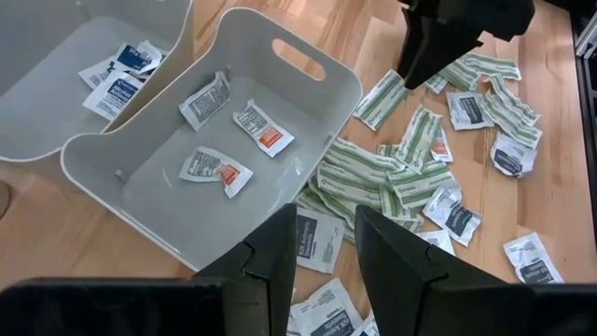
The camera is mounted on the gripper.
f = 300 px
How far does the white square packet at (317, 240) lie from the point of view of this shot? About 27.1 cm.
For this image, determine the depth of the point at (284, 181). About 28.7 cm.
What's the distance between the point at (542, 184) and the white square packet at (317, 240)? About 28.1 cm.
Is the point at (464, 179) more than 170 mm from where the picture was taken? Yes.
